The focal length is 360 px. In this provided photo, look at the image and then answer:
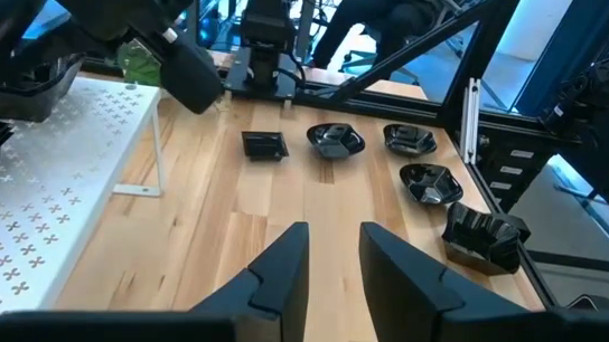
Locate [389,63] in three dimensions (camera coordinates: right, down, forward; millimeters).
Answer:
(146, -186, 628)

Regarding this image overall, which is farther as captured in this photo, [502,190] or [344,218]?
[502,190]

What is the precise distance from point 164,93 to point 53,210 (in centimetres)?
41.2

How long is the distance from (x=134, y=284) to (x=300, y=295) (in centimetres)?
31.4

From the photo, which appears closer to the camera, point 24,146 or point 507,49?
point 24,146

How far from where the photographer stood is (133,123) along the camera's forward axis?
1.007 feet

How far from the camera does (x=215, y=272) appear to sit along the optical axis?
1.194 feet

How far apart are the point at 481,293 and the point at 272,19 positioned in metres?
0.570

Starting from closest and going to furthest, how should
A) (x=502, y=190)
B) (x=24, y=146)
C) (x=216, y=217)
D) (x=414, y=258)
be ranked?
(x=414, y=258), (x=24, y=146), (x=216, y=217), (x=502, y=190)

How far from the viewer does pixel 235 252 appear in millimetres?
388

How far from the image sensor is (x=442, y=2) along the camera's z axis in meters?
2.525

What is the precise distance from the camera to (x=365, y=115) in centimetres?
68.3

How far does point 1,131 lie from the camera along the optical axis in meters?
0.245

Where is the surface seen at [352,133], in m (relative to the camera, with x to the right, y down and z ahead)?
(0.073, -0.057, 0.558)

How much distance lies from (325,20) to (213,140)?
8.424ft

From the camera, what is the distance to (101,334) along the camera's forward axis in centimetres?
3.5

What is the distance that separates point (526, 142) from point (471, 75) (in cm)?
19.3

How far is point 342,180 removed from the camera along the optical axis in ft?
1.705

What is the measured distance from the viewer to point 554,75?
8.302 ft

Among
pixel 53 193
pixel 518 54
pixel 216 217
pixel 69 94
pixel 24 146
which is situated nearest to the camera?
pixel 53 193

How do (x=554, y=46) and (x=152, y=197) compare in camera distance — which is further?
(x=554, y=46)

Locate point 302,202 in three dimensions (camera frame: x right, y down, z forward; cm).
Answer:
(-0.2, 4.1, 46.9)

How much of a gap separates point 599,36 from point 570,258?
148.6cm
